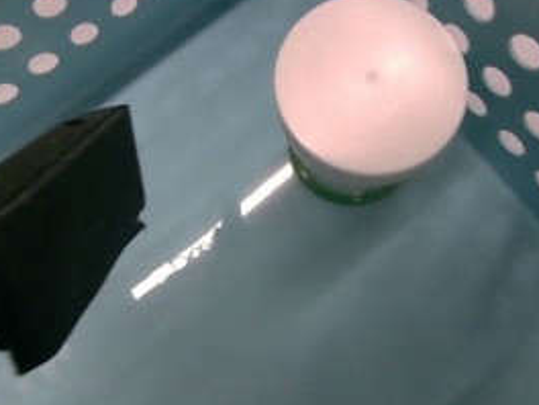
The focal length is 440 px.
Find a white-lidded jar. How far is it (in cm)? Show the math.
Pixel: (368, 91)
Edge pixels: (326, 1), (411, 171)
Size in pixels = sqrt((411 - 326)^2 + (171 - 1)^2) = 190 px
Actual size ≈ 4.0 cm
Depth = focal length * actual size / size in pixels = 440 * 4.0 / 190 = 9.3 cm
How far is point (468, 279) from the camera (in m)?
0.14
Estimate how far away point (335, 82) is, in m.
0.09
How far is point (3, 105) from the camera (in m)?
0.13
